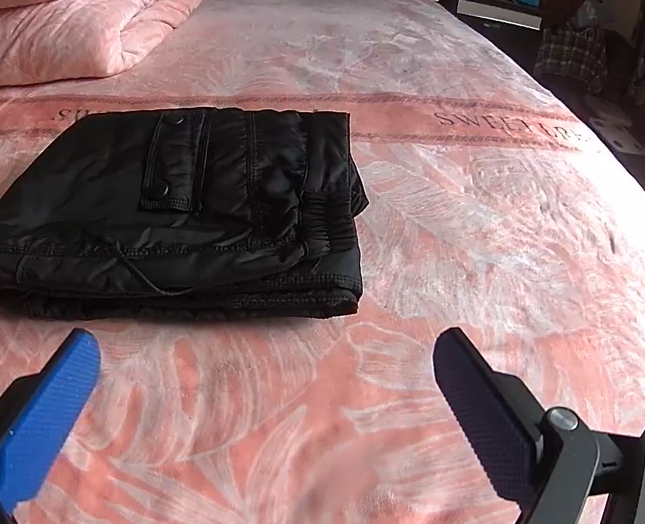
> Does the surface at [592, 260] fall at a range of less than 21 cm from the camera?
no
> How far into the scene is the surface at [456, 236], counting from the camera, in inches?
16
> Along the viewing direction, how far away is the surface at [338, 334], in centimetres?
32
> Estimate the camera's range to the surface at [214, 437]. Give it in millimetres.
255
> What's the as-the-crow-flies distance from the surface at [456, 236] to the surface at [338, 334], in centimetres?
17
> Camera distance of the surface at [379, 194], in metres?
0.44
